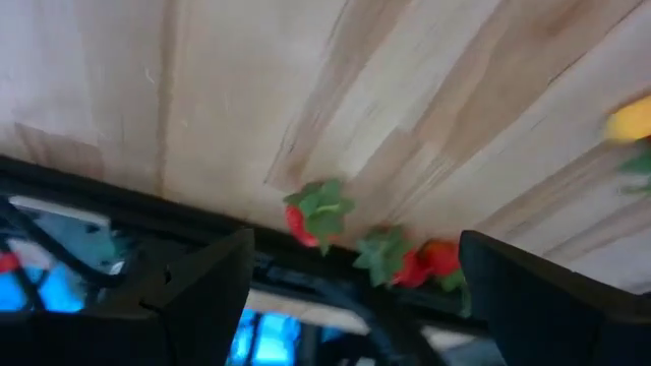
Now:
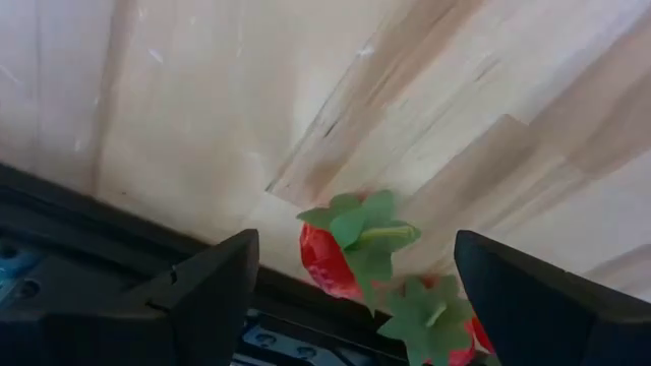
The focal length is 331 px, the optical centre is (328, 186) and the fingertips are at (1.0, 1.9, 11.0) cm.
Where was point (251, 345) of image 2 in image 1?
[272, 278]
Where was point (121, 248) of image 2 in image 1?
[183, 227]
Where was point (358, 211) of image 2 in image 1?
[316, 194]
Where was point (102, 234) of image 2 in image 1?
[171, 220]
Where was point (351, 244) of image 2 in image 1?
[310, 216]
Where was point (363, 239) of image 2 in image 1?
[318, 212]
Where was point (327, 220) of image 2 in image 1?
[298, 201]
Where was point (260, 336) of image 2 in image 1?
[277, 271]
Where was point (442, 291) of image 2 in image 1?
[393, 235]
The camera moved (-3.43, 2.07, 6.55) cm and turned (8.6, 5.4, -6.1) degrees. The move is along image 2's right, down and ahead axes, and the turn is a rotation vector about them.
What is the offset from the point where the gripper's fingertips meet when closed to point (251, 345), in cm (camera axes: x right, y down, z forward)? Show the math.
Match in image 1: (272, 278)
Lens distortion: small
Without the rotation = (272, 278) rotated by (-8.6, -5.4, 6.1) degrees = (222, 328)
Disparity in x = 222 - 251 = -29 px
Pixels from centre = 222 - 328 = -106 px
Depth = (focal length × move right - pixels from centre × move ahead) / disparity = (331 × (-3.43) - (-106) × 6.55) / (-29) = (-1135.33 - (-694.3)) / (-29) = -441.03 / (-29) = 15.2 cm
Right of the camera = (x - centre x) × depth / focal length = (251 - 328) × 15.2 / 331 = -3.5 cm
Down from the camera = (y - centre y) × depth / focal length = (345 - 186) × 15.2 / 331 = 7.3 cm
From the fingertips = (right, down, depth) - fingertips = (-3.5, 7.3, 15.2) - (1.0, 1.9, 11.0) = (-4.5, 5.4, 4.2) cm
Would closing now pinch that exact spot? no
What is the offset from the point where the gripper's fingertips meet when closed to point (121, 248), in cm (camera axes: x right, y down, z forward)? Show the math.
Match in image 1: (183, 227)
Lens distortion: small
Without the rotation = (183, 227) rotated by (-8.6, -5.4, 6.1) degrees = (133, 263)
Disparity in y = 263 - 248 = 15 px
Pixels from centre = 263 - 186 = 77 px
Depth = (focal length × move down - pixels from centre × move ahead) / disparity = (331 × 2.07 - 77 × 6.55) / 15 = (685.17 - 504.35) / 15 = 180.82 / 15 = 12.1 cm
Right of the camera = (x - centre x) × depth / focal length = (121 - 328) × 12.1 / 331 = -7.6 cm
Down from the camera = (y - centre y) × depth / focal length = (248 - 186) × 12.1 / 331 = 2.3 cm
From the fingertips = (right, down, depth) - fingertips = (-7.6, 2.3, 12.1) - (1.0, 1.9, 11.0) = (-8.6, 0.4, 1.1) cm
Would closing now pinch that exact spot? no
